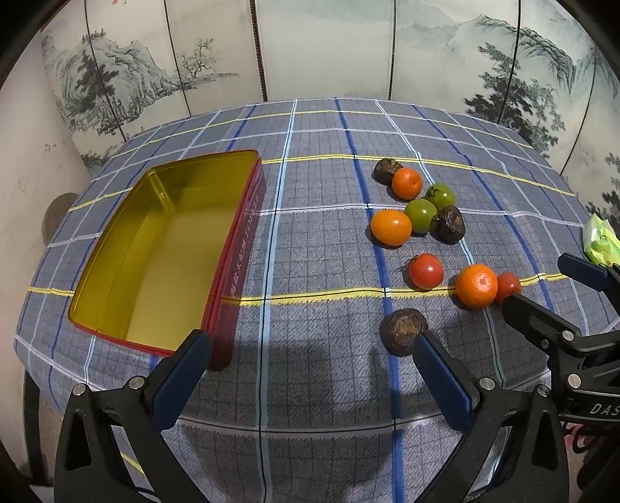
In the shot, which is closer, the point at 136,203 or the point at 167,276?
the point at 167,276

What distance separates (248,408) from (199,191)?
271 millimetres

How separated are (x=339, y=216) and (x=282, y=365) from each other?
6.30 inches

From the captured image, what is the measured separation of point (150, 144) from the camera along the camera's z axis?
0.45 m

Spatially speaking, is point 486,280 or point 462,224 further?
point 462,224

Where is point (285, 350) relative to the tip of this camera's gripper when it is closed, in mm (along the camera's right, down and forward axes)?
(-19, 33, 41)

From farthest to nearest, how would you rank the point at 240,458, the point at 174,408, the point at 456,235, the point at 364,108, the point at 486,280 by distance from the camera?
the point at 364,108
the point at 456,235
the point at 486,280
the point at 240,458
the point at 174,408

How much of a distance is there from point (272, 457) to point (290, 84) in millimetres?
1013

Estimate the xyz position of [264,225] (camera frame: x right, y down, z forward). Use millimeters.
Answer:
(-49, -38, 247)

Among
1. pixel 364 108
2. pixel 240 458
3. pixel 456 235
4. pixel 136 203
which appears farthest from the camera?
pixel 364 108

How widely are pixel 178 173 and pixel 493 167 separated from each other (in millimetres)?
524

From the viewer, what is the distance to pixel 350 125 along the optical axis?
0.39m

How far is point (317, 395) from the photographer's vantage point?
0.15 metres

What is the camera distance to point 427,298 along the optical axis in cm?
18.9

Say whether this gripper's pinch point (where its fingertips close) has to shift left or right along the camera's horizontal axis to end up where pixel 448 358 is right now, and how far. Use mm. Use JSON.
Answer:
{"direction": "right", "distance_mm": 54}

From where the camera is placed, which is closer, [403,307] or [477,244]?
[403,307]

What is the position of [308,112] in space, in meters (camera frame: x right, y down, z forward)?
(-0.005, -0.324, 0.444)

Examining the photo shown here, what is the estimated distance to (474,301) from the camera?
163 mm

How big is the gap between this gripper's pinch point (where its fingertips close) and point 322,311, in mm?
58

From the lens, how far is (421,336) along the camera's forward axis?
0.316ft

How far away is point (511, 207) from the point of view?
255 mm

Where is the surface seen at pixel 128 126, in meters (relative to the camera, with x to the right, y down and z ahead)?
(-1.049, -0.780, 0.896)

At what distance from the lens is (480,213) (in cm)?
24.9

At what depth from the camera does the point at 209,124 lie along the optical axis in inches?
18.09

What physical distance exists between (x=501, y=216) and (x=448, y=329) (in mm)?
202

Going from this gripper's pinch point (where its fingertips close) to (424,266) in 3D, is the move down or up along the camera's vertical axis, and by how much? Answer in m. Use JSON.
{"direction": "up", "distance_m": 0.031}

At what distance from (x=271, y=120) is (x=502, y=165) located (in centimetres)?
47.9
